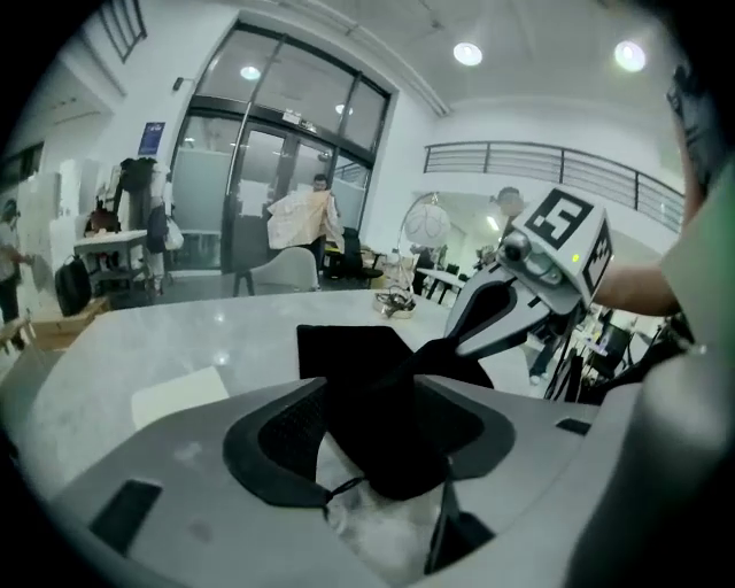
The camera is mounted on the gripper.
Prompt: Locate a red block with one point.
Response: not in view

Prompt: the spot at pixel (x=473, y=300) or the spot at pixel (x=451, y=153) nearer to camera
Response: spot at pixel (x=473, y=300)

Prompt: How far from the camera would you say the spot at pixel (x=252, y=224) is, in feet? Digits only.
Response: 7.7

